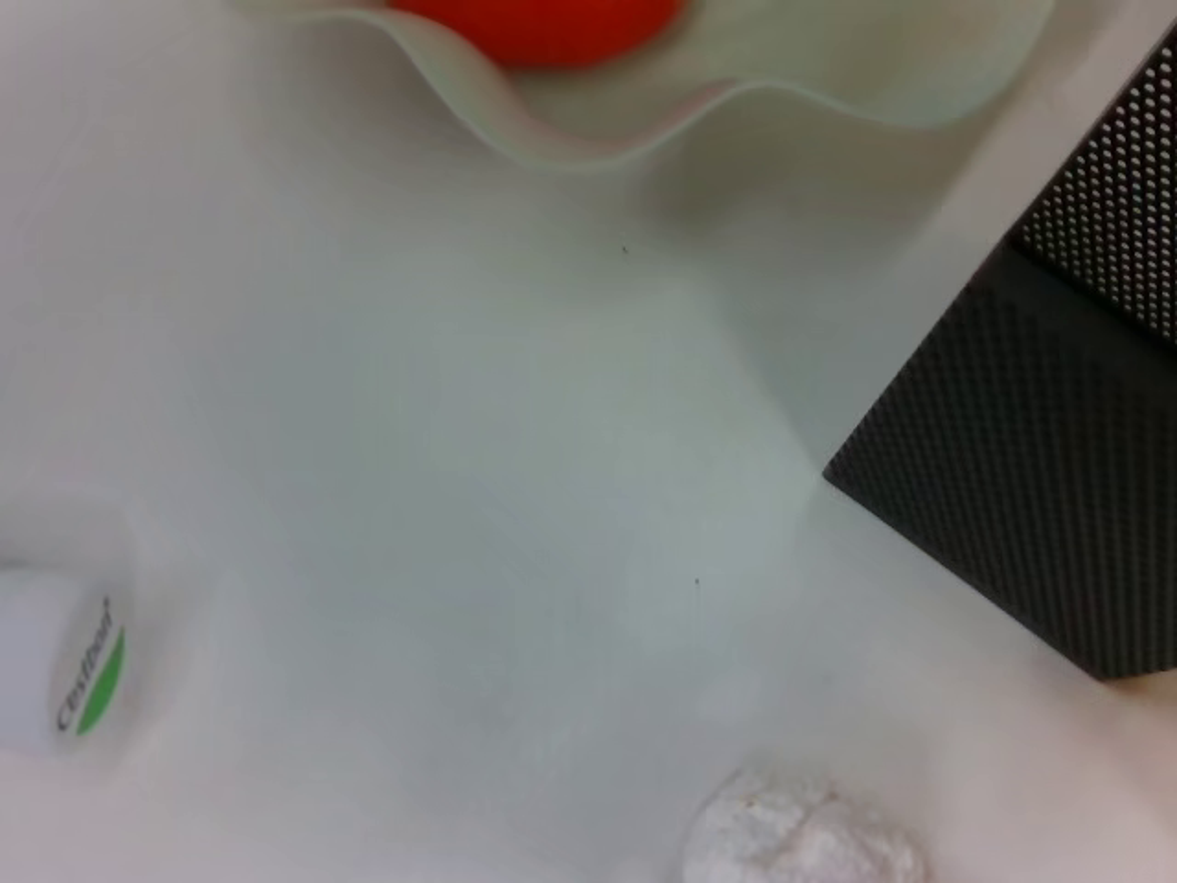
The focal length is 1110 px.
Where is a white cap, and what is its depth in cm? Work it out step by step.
Position in the image: (63, 624)
Edge pixels: (63, 576), (63, 747)
Span in pixels = 747 - 576 = 171 px
Physical span ≈ 3.0 cm
Distance = focal length × physical span / span in pixels = 1110 × 3.0 / 171 = 19.5 cm
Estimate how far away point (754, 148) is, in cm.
26.3
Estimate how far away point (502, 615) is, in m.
0.23
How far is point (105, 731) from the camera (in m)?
0.23
